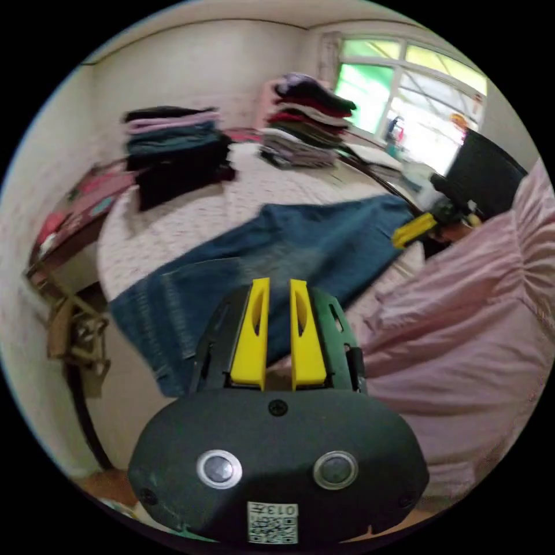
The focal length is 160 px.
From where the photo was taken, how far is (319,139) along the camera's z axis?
55.0 centimetres

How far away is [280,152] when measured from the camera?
0.576 metres
